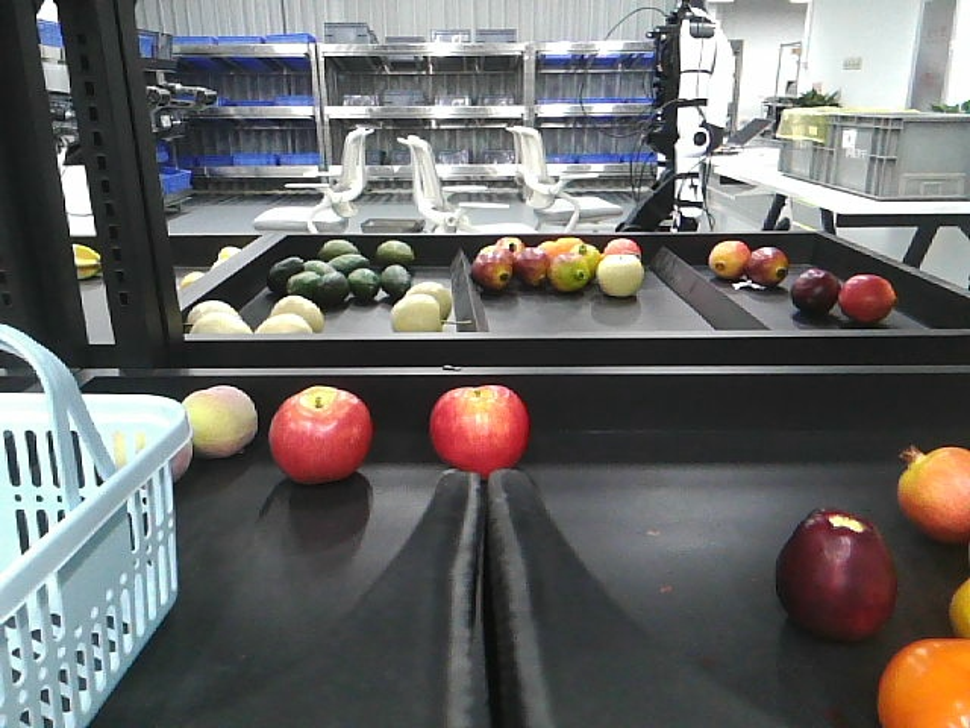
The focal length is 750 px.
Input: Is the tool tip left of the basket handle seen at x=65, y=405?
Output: No.
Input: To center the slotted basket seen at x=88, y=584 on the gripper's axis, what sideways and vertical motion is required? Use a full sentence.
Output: It's 22.3 cm to the left and 21.4 cm down in the gripper's frame.
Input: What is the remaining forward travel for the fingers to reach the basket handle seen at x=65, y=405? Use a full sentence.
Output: Looking down the gripper's axis, the fingertips are behind the basket handle seen at x=65, y=405 by 25.7 cm.
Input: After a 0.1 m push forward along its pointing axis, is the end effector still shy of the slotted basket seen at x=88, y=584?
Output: Yes.
